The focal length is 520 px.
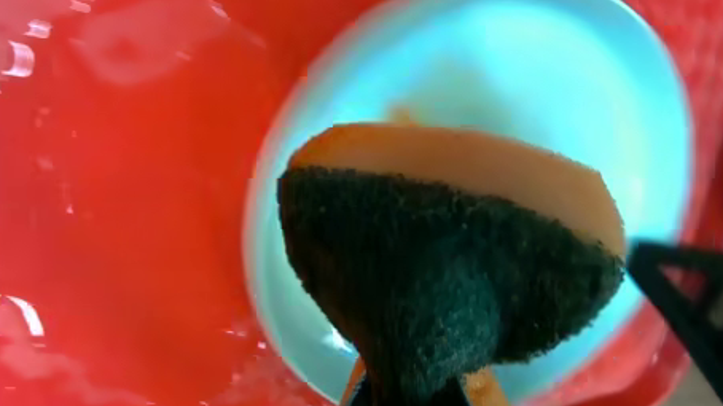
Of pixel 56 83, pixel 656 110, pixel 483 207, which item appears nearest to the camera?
pixel 483 207

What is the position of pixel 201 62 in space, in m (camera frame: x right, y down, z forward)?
(-0.051, -0.045, 0.171)

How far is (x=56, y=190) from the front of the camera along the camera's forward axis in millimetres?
166

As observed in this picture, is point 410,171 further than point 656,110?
No

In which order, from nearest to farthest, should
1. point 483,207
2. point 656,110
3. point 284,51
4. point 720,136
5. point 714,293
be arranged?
point 483,207 → point 284,51 → point 714,293 → point 656,110 → point 720,136

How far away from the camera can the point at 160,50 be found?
165mm

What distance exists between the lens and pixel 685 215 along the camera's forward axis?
0.946ft

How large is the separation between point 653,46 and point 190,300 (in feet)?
0.767

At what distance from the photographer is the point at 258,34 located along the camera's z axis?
174 millimetres

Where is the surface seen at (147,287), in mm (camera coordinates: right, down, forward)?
(-73, 29, 185)

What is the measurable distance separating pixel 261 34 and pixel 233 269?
0.084 m

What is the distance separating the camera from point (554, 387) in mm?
286

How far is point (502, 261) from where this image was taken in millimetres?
71

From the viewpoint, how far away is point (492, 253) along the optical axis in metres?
0.071

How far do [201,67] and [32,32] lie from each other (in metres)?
0.045

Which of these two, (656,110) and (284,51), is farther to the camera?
(656,110)

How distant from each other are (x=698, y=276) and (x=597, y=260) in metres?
0.185

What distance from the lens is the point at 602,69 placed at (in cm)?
22.5

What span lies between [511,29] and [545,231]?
14.7 centimetres

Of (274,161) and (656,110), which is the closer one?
(274,161)

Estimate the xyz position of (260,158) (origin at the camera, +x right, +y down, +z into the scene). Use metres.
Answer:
(-0.035, -0.016, 0.186)

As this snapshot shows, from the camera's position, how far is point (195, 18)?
0.545 feet

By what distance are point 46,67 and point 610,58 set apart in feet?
0.710
